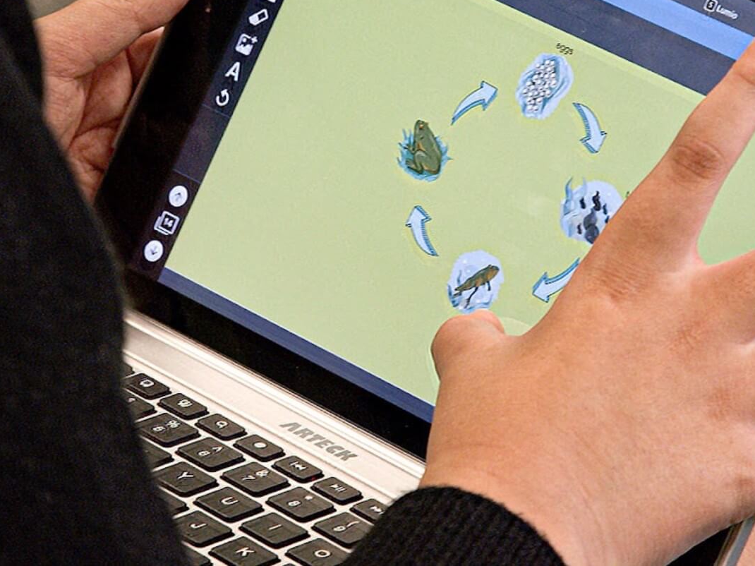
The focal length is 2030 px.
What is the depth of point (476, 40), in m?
0.60
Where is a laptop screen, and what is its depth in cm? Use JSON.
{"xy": [467, 98], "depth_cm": 60.1}
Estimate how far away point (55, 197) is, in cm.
41.7
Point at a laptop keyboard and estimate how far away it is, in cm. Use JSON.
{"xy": [243, 485], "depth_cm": 58.6}
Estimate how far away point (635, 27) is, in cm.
58.8
